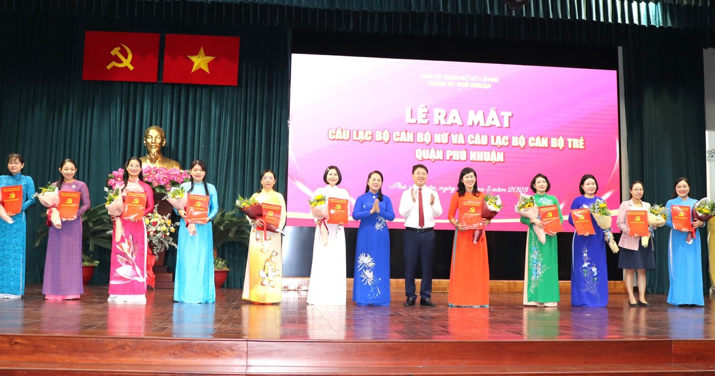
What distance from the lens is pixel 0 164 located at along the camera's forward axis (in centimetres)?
787

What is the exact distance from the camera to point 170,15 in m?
7.55

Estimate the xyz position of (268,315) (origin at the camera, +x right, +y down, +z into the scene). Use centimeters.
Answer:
(-73, 104, 489)

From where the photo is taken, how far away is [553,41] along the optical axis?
857 cm

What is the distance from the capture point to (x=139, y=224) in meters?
5.82

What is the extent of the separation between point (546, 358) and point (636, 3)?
5.15 meters

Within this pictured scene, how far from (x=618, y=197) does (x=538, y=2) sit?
10.0 ft

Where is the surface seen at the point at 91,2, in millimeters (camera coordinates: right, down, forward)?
(-3244, -2258, 7318)

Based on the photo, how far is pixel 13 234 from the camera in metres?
5.93

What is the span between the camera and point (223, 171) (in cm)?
809

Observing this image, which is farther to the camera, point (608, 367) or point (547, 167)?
point (547, 167)

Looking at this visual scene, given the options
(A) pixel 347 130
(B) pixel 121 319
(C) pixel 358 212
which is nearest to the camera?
(B) pixel 121 319

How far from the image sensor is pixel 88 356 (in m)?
3.52

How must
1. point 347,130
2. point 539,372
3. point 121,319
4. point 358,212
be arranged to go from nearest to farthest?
point 539,372
point 121,319
point 358,212
point 347,130

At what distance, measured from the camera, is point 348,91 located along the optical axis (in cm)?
806

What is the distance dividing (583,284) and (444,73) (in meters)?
3.40

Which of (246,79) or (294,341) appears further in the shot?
(246,79)

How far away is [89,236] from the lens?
729cm

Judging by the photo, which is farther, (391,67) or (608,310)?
(391,67)

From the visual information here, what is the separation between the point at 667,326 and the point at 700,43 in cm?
556

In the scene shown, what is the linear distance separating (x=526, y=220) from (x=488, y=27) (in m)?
3.00

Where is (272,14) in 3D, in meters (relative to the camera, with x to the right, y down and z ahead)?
(-1.10, -2.24, 7.74)

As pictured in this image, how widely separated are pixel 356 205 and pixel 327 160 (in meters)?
2.15
